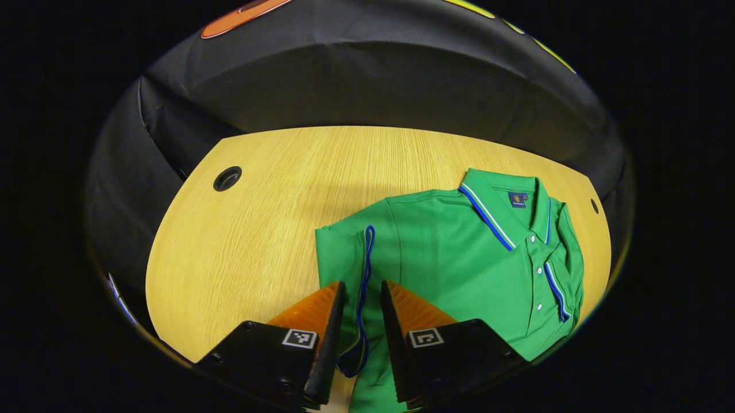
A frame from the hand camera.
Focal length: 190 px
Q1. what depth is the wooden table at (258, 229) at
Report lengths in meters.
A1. 0.167

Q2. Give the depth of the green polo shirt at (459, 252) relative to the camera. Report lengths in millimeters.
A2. 152

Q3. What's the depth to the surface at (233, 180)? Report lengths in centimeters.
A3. 21.1

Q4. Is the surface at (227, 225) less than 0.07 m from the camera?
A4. No.

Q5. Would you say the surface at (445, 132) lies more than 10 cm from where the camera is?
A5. Yes.

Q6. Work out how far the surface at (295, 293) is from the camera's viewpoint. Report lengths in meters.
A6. 0.132

